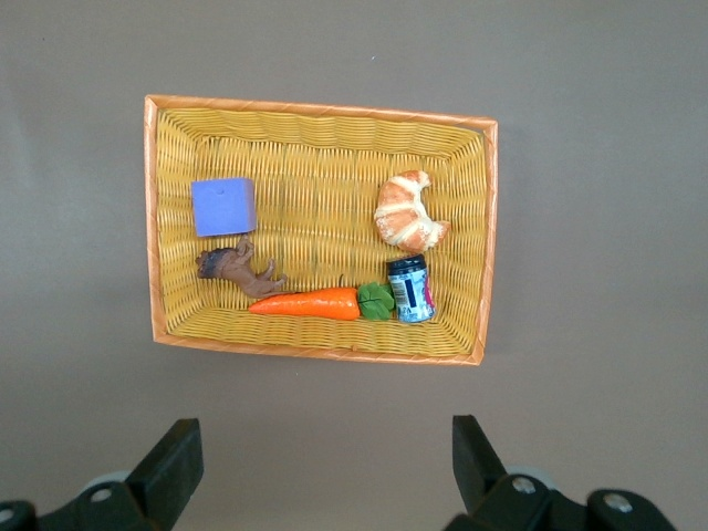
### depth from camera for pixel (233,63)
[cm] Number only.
52.5

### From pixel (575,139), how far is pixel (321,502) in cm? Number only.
58.6

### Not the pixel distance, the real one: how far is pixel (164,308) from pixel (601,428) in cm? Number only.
58.7

